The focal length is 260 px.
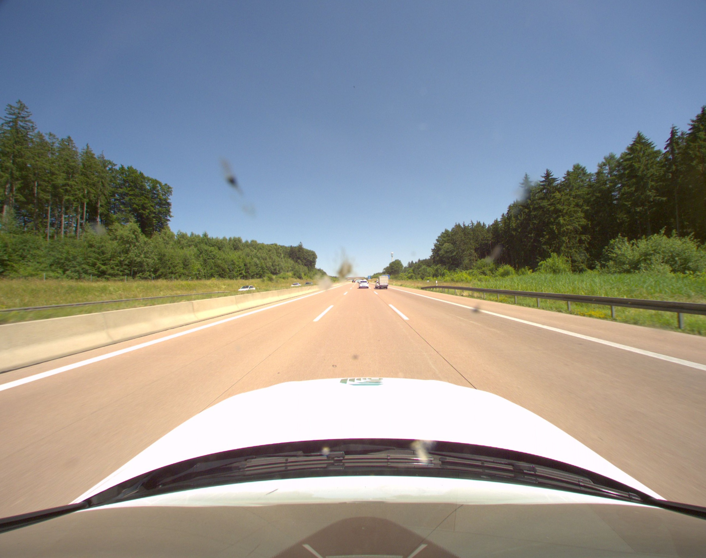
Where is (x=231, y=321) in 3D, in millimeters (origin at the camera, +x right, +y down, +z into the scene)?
(-4788, 1653, 10043)

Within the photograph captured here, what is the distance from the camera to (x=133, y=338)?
284 inches

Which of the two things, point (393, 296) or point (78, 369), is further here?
point (393, 296)

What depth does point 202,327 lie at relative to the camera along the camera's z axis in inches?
350

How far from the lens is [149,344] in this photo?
653cm

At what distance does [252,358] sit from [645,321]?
39.2 feet

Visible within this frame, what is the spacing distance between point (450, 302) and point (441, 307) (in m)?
3.42

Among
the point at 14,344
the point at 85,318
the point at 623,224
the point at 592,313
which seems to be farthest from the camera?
the point at 623,224

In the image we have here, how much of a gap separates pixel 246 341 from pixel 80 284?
1503 inches

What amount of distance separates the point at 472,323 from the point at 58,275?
48013 millimetres

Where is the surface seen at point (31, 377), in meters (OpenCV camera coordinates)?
(-5.37, 1.62, 4.35)

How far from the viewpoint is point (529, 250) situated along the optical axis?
7167cm

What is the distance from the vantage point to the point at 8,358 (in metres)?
4.80

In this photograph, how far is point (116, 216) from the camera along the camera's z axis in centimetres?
7755

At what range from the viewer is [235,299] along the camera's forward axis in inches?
540

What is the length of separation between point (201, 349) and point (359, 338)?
12.0 ft

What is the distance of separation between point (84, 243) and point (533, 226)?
9541 cm

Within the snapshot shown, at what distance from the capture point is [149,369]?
15.2 ft

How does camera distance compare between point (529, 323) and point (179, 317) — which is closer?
point (529, 323)

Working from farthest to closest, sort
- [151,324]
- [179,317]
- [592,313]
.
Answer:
[592,313]
[179,317]
[151,324]

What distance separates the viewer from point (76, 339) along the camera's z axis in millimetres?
6003

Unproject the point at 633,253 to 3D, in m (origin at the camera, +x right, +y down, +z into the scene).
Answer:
(25.10, -2.13, 24.07)

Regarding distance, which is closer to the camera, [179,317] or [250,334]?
[250,334]
